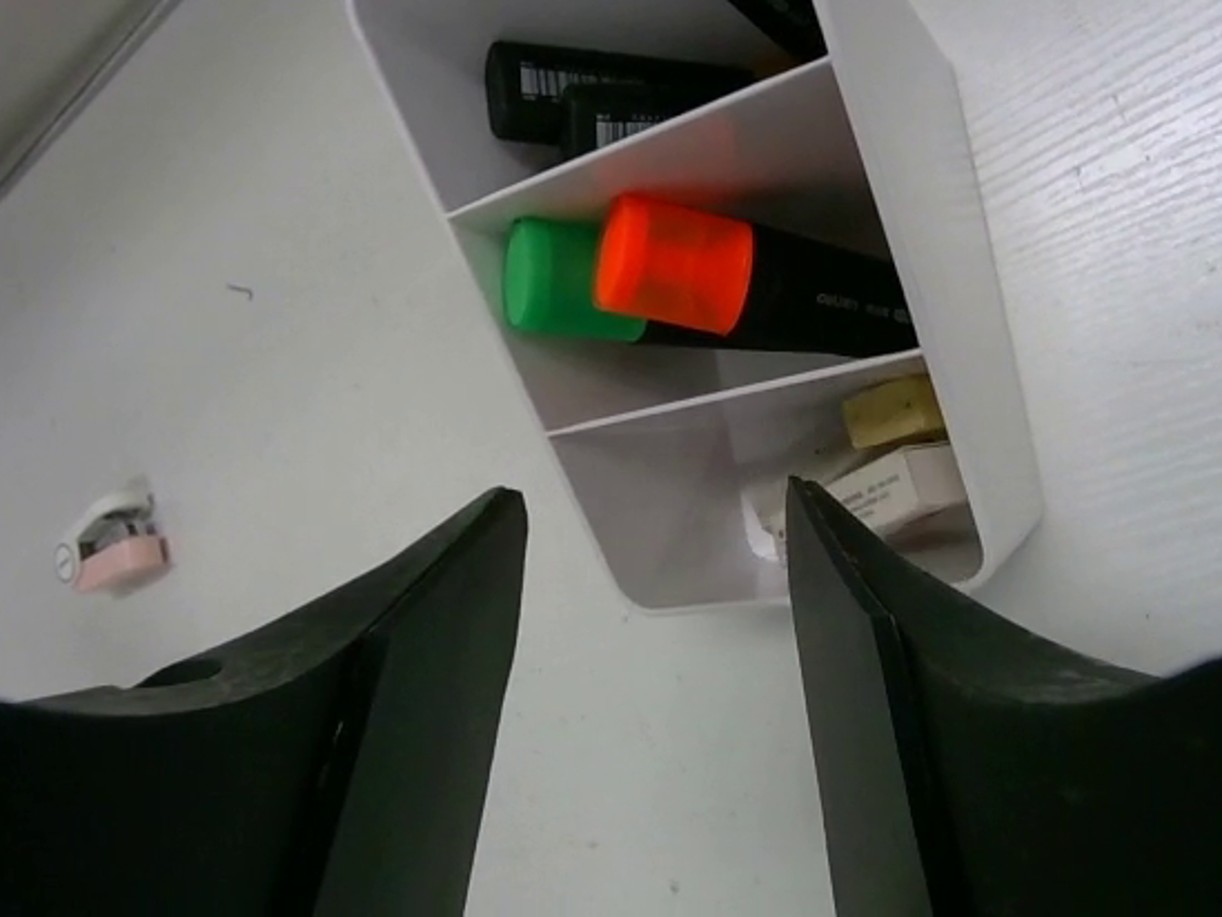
Teleop here, how wide is the orange-capped so I can set the jaws? Use a full sentence.
Side to side, the width of the orange-capped is about 34mm.
Tell me how far into the scene the orange-capped sits, measured from the camera. Use a full sentence.
Measured from the camera, the orange-capped is 196mm away.
Depth estimate for the green-capped marker, please. Use a full sentence.
The camera's distance to the green-capped marker comes out to 196mm.
